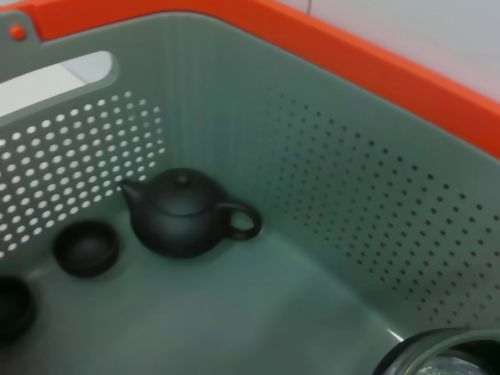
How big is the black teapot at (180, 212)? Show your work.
Actual size ≈ 8.7 cm
Edges: (131, 224), (234, 200)
Size in the image = sqrt((234 - 131)^2 + (224 - 200)^2) = 106 px
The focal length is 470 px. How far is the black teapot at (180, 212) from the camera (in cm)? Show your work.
Distance from the camera = focal length * actual size / size in the image = 470 * 8.7 / 106 = 38.6 cm
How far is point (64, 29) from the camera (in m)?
0.29
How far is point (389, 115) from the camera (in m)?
0.27
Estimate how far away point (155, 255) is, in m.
0.39
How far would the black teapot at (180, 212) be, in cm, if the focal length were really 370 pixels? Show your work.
Distance from the camera = focal length * actual size / size in the image = 370 * 8.7 / 106 = 30.4 cm
